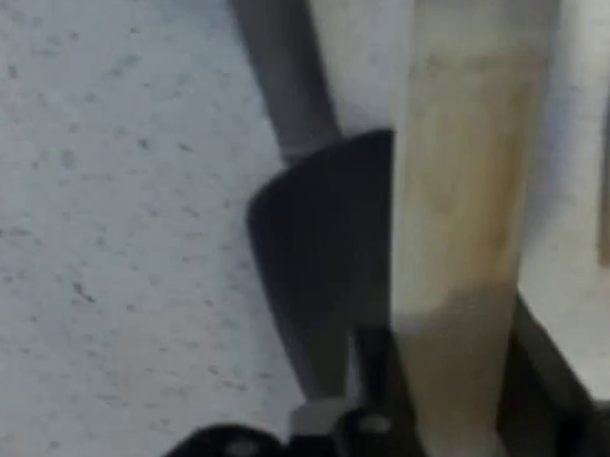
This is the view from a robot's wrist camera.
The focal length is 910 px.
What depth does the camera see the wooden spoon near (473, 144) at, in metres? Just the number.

0.145

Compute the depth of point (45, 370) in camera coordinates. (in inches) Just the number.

10.8

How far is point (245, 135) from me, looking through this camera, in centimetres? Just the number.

27.6

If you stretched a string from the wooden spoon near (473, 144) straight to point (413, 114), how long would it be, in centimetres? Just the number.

1.1

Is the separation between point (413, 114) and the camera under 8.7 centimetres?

nope

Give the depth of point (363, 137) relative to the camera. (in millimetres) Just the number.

286

